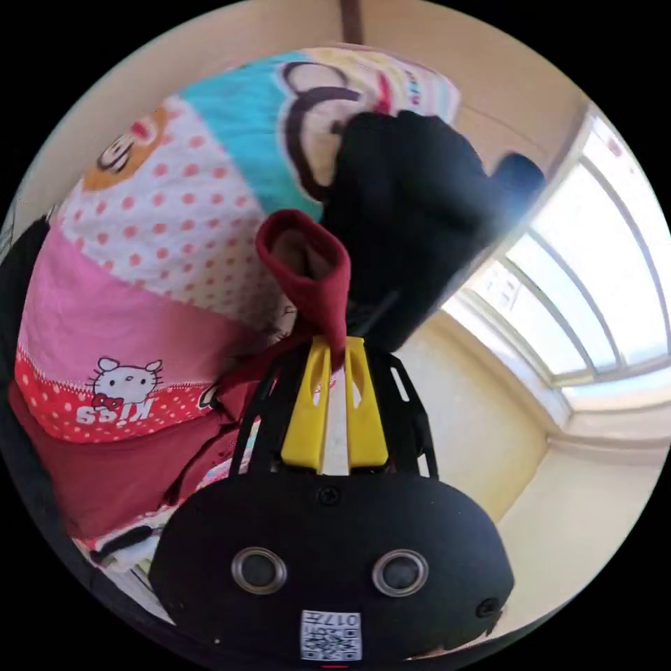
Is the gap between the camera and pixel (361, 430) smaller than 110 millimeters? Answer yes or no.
yes

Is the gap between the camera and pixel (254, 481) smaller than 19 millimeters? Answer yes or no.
no

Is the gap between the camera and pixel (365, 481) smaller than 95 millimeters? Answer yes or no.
yes

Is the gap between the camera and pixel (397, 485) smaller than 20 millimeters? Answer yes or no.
no

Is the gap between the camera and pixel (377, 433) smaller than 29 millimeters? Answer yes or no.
no

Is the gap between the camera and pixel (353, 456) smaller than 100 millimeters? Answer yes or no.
yes

